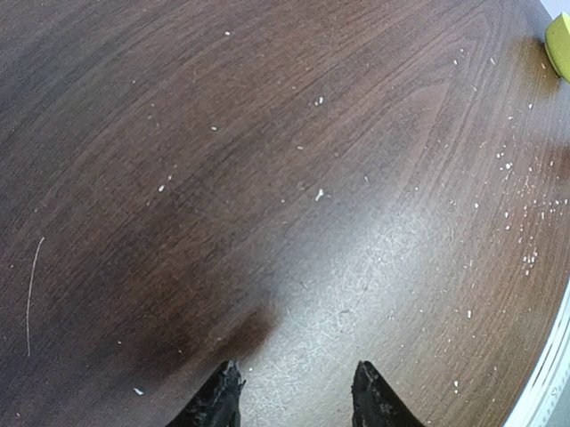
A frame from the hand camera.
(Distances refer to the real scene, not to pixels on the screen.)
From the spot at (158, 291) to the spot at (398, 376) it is 134 millimetres.
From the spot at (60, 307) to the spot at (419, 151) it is 198 millimetres.
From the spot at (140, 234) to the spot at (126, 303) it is 29 millimetres.
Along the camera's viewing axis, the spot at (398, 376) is 148 millimetres out.
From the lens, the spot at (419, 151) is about 160 millimetres away.
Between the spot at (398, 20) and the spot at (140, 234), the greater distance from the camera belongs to the spot at (398, 20).
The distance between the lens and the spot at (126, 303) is 106 millimetres.
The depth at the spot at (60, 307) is 96 millimetres.
